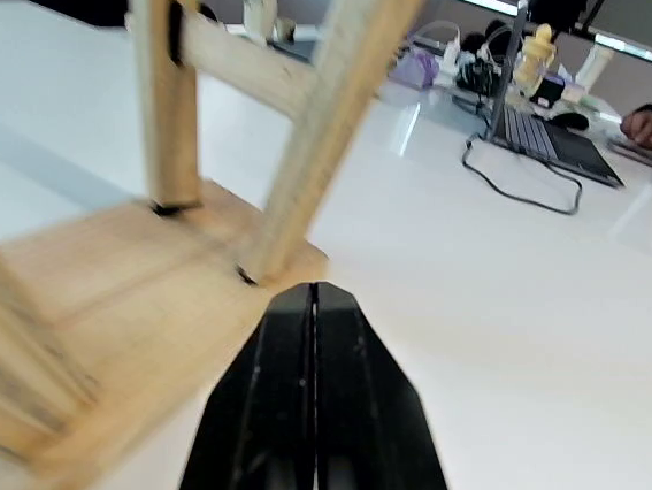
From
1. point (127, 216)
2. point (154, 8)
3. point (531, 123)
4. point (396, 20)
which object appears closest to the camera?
point (396, 20)

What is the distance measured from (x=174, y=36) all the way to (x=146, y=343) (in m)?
0.169

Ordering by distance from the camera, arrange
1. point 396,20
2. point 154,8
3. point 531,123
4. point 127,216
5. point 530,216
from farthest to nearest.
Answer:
point 531,123, point 530,216, point 127,216, point 154,8, point 396,20

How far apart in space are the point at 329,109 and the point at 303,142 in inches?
0.83

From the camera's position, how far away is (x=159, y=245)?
0.240 m

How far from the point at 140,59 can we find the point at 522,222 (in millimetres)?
435

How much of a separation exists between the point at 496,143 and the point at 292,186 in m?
0.635

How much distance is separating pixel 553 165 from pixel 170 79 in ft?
2.238

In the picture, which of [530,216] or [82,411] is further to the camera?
[530,216]

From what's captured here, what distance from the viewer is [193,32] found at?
19.8cm

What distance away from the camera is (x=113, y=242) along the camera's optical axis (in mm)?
233

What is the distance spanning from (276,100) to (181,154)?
4.05 inches

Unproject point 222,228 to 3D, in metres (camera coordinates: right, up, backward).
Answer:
(-0.080, 0.013, -0.272)

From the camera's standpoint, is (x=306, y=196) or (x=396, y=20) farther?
(x=306, y=196)

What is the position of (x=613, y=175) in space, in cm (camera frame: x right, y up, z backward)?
(54.6, 13.1, -67.5)

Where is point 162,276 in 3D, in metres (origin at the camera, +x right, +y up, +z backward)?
(-0.102, -0.020, -0.218)

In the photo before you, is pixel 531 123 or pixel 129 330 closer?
pixel 129 330

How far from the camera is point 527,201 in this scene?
19.76 inches

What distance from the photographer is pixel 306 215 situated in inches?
8.05

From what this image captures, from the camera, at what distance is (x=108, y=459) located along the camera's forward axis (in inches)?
5.54

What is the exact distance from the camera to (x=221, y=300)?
21.4cm

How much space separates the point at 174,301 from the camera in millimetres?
205

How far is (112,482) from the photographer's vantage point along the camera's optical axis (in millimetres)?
138
